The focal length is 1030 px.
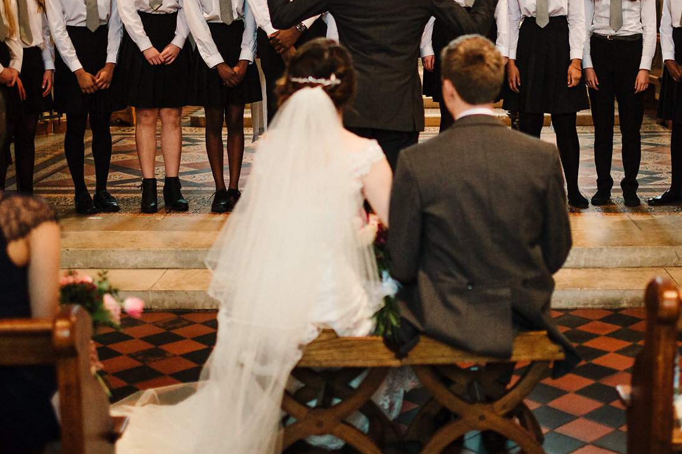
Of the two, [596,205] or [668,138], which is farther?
[668,138]

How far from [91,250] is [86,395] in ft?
9.92

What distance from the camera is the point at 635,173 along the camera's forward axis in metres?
5.75

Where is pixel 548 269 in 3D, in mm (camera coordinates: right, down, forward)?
(602, 125, 2980)

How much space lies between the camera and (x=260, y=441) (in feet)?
9.88

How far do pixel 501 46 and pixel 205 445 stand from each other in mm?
3251

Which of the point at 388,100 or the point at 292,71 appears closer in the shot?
the point at 292,71

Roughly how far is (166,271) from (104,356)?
0.98 meters

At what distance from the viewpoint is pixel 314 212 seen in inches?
119

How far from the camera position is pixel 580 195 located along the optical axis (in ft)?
18.8

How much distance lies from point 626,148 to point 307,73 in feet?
10.4

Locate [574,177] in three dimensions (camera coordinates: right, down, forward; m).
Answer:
(1.28, -0.27, 5.62)

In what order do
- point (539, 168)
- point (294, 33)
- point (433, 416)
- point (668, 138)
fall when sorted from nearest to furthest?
point (539, 168) → point (433, 416) → point (294, 33) → point (668, 138)

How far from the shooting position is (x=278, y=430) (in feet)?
10.1

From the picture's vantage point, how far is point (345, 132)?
3.13 metres

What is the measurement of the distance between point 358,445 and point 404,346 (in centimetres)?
34

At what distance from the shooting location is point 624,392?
8.73 ft

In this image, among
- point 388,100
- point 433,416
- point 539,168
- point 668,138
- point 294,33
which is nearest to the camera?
point 539,168

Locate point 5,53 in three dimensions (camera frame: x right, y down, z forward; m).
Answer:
(-1.76, -0.91, 5.46)

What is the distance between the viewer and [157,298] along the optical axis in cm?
487

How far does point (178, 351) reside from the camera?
4259 mm

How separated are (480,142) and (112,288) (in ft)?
3.54

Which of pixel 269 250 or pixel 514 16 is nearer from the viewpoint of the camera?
pixel 269 250
